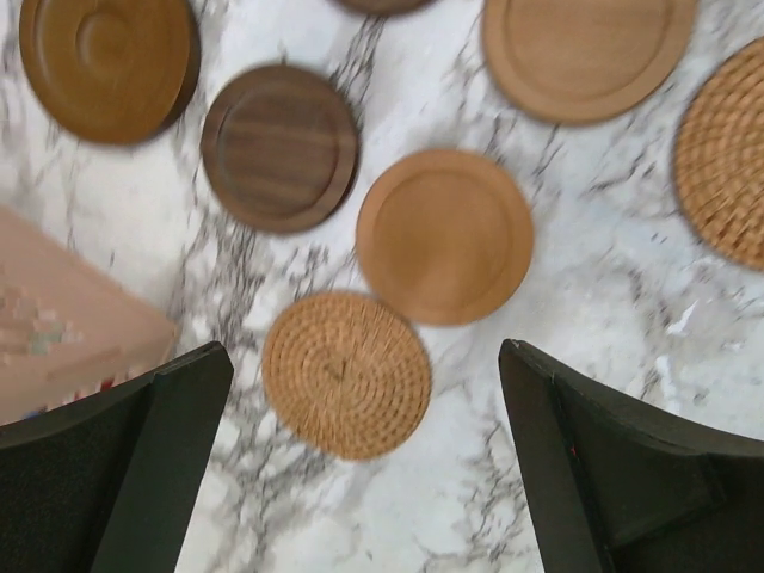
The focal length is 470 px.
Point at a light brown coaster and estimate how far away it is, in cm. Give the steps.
Pixel: (581, 60)
Opposite edges: (487, 61), (677, 61)
Size in the image = 677 − 487 = 190 px
True size ≈ 8.1 cm
Depth = focal length × true size ÷ size in the image = 470 × 8.1 ÷ 190 = 20.0 cm
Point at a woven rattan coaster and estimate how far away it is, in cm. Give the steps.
Pixel: (346, 367)
Opposite edges: (269, 335), (423, 412)
Size in the image = √((423 − 269)² + (412 − 335)²) = 172 px
True size ≈ 9.8 cm
Depth = focal length × true size ÷ size in the image = 470 × 9.8 ÷ 172 = 26.8 cm
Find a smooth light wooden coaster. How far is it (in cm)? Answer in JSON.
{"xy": [112, 71], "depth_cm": 26.0}
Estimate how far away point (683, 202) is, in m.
0.212
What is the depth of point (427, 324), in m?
0.246
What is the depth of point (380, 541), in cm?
28.3
